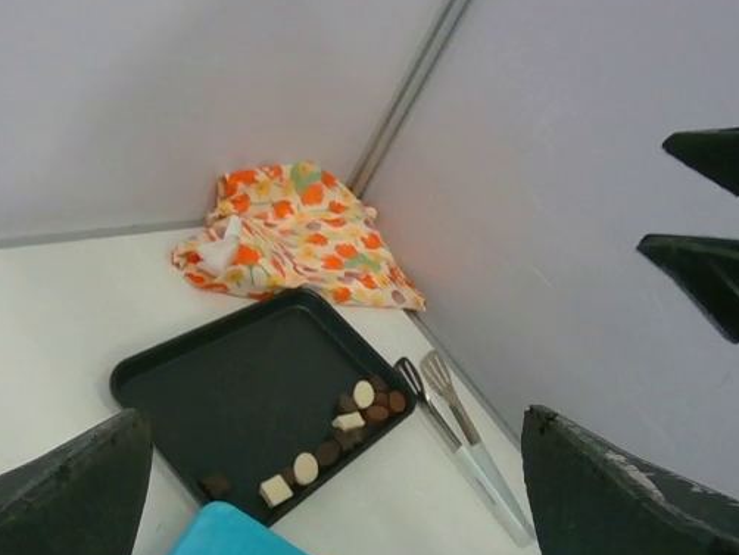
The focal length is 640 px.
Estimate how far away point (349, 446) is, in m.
0.75
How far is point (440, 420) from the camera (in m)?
0.86
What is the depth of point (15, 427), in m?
0.61
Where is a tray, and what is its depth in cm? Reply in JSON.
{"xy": [234, 387], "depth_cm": 75.6}
